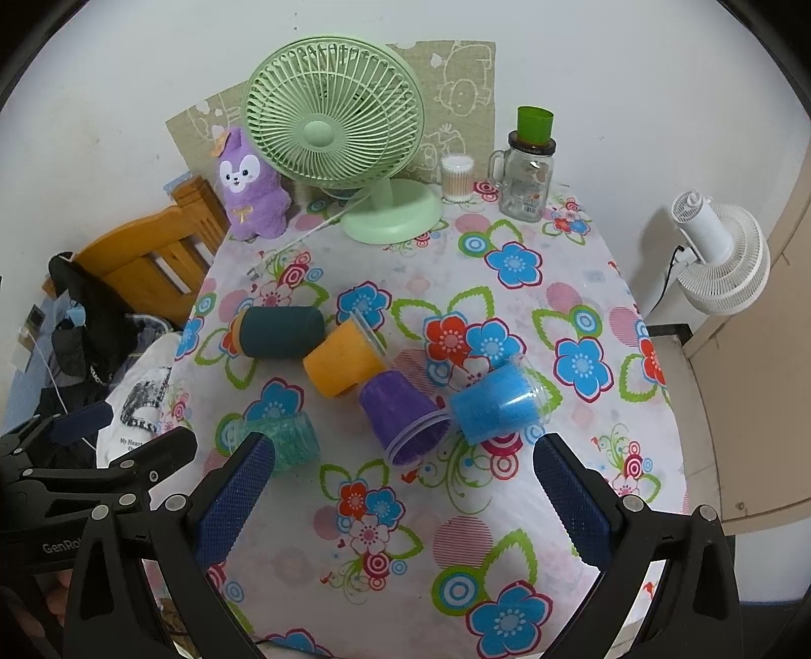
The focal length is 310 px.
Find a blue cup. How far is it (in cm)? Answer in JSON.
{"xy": [494, 406], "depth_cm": 26.1}
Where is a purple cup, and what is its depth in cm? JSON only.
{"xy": [403, 416], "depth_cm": 25.9}
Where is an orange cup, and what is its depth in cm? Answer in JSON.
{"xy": [345, 359], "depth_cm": 30.6}
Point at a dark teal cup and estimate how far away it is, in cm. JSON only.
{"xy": [282, 332], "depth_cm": 34.6}
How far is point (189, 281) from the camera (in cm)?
69.4
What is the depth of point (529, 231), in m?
0.445
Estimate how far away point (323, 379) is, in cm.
31.0
